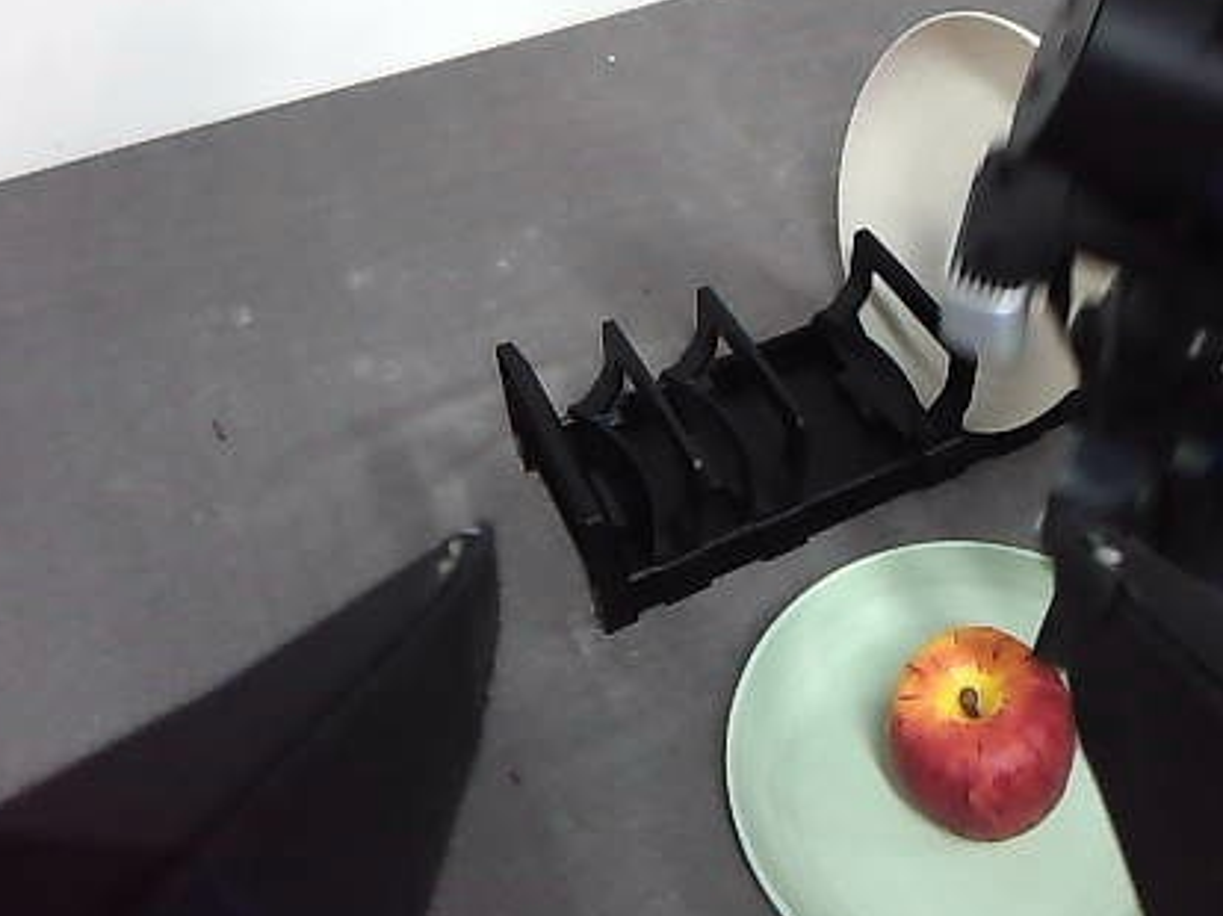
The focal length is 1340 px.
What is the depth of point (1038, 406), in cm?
60.6
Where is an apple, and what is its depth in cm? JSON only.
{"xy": [982, 731], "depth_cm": 49.3}
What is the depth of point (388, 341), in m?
0.737
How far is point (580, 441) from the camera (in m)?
0.658
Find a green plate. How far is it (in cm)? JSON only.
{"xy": [923, 911], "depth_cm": 50.6}
